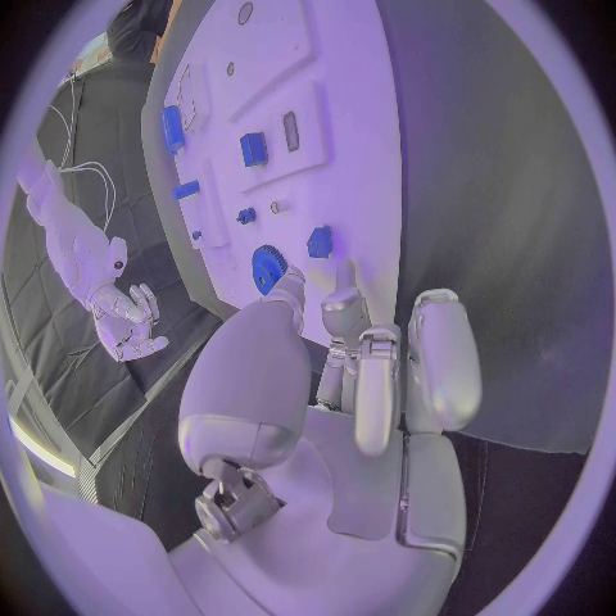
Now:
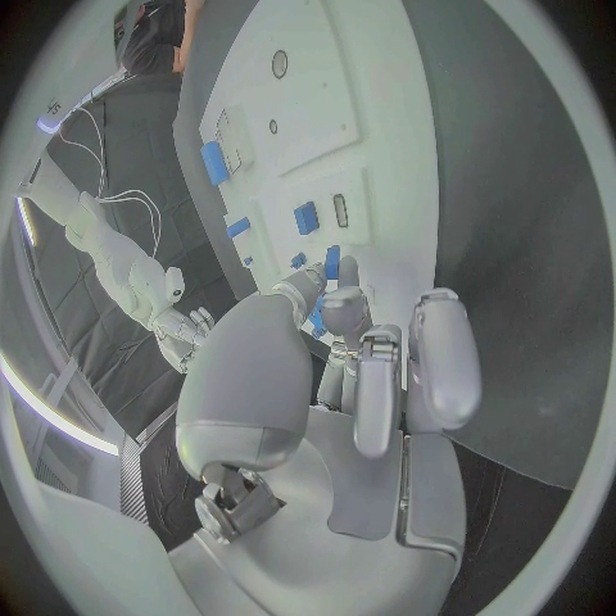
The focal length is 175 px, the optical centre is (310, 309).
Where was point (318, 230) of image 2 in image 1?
[268, 164]
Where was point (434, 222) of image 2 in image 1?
[394, 123]
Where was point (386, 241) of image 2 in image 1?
[342, 158]
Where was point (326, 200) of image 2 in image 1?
[276, 125]
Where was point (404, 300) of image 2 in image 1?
[368, 233]
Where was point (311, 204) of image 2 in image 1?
[261, 135]
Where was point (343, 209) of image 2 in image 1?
[294, 129]
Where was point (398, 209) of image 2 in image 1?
[353, 117]
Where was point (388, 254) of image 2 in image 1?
[344, 174]
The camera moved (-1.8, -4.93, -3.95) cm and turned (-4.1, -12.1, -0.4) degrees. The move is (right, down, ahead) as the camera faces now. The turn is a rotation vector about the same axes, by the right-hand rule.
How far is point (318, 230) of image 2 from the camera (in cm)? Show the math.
In image 1: (268, 164)
Lens distortion: too large to triangulate
Depth ≈ 17.3 cm
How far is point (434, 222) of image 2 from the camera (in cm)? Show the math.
In image 1: (394, 123)
Lens distortion: too large to triangulate
Depth ≈ 9.8 cm
